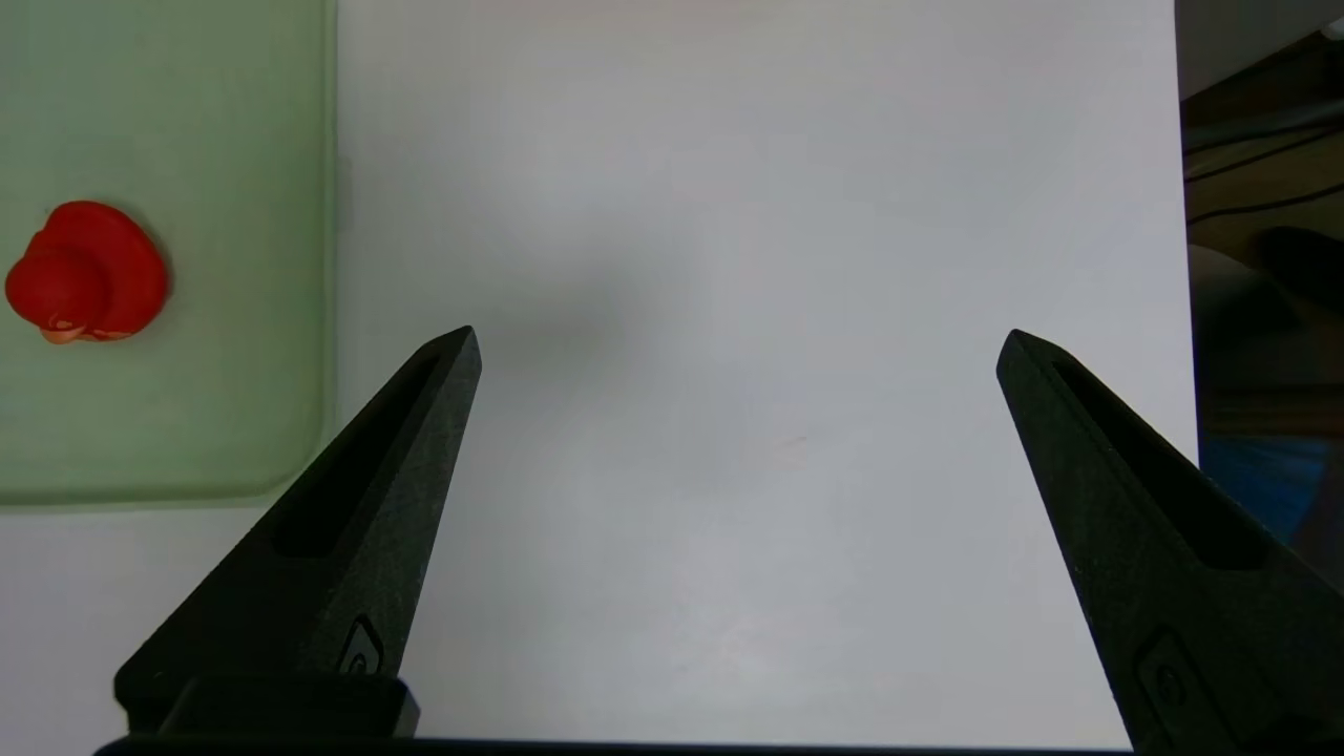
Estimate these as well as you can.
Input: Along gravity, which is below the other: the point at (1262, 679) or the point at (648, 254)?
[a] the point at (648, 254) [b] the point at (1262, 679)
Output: a
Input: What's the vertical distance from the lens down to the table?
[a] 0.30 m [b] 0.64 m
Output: a
